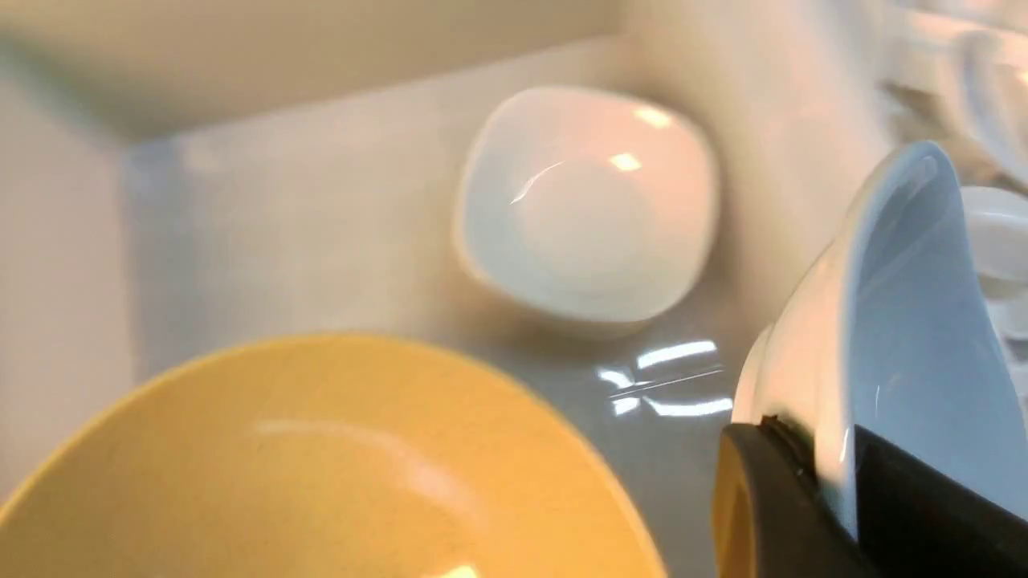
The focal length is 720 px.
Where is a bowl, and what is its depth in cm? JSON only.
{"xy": [323, 454], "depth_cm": 30.4}
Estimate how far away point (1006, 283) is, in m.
0.344
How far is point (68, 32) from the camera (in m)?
0.390
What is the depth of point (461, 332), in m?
0.413
